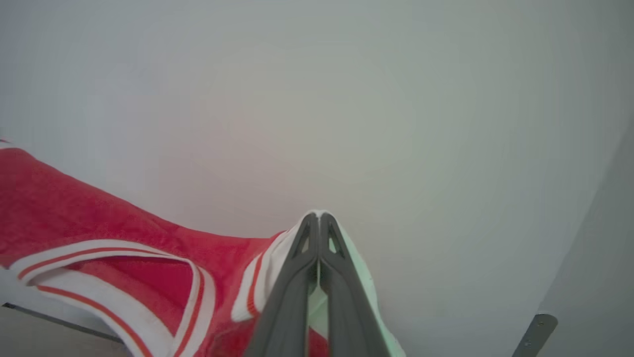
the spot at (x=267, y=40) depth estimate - 264 millimeters
